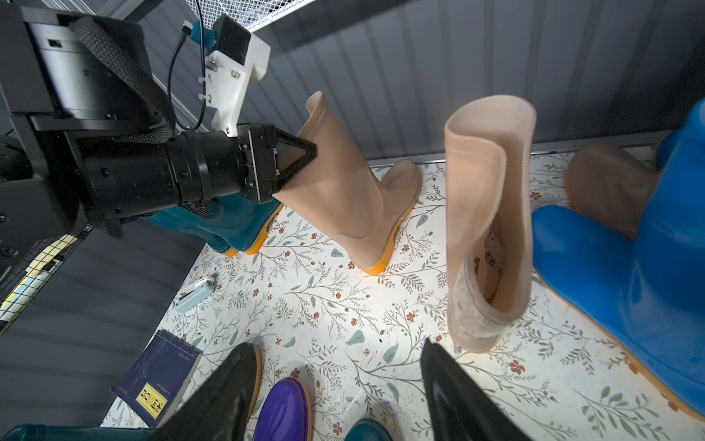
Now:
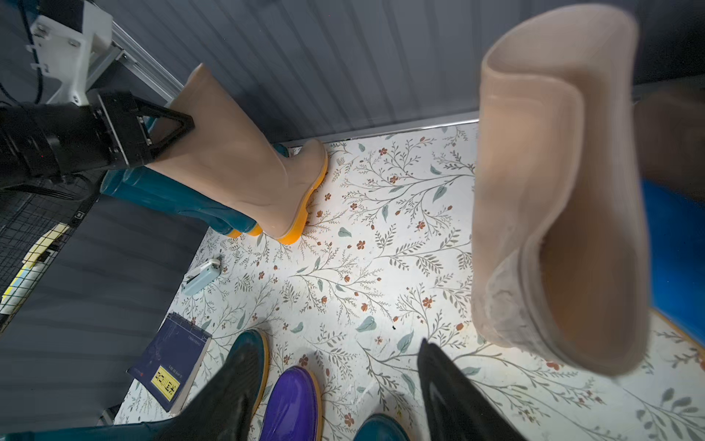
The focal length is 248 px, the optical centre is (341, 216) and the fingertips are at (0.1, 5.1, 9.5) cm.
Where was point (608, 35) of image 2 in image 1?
[522, 115]
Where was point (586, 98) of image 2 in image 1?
[507, 155]
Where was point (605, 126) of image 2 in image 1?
[517, 174]
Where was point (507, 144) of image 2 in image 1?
[464, 183]
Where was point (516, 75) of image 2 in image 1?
[466, 136]
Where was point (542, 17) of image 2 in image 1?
[483, 100]
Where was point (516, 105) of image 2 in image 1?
[468, 156]
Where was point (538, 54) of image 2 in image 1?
[480, 123]
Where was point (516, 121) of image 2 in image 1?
[469, 167]
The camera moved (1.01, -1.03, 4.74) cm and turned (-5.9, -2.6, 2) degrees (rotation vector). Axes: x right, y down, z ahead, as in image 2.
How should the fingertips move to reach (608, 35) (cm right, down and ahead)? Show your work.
Match in image 1: (522, 115)
Lens distortion: small
Corrected for the turn = (522, 115) rotated by (5.9, 2.6, -2) degrees = (546, 72)
Disparity in x = 546 - 608 = -62 px
Pixels from centre = 546 - 341 = 205 px
Depth = (focal length * move right - pixels from centre * move ahead) / disparity = (248 * 1.01 - 205 * 4.74) / (-62) = (250.48 - 971.7) / (-62) = -721.22 / (-62) = 11.6 cm
Right of the camera: about 12.6 cm
Down from the camera: about -7.9 cm
Offset = (right, down, depth) - fingertips = (12.6, -7.9, 11.6) - (0.1, 5.1, 9.5) = (12.5, -13.0, 2.1) cm
Is that point where the fingertips would close? no
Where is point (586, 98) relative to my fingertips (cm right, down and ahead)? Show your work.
Match in image 1: (507, 155)
Lens distortion: small
Corrected for the turn = (507, 155) rotated by (5.9, 2.6, -2) degrees = (527, 118)
Disparity in x = 527 - 586 = -59 px
Pixels from centre = 527 - 341 = 186 px
Depth = (focal length * move right - pixels from centre * move ahead) / disparity = (248 * 1.01 - 186 * 4.74) / (-59) = (250.48 - 881.64) / (-59) = -631.16 / (-59) = 10.7 cm
Right of the camera: about 10.6 cm
Down from the camera: about -4.8 cm
Offset = (right, down, depth) - fingertips = (10.6, -4.8, 10.7) - (0.1, 5.1, 9.5) = (10.5, -9.9, 1.2) cm
Is that point where the fingertips would close? no
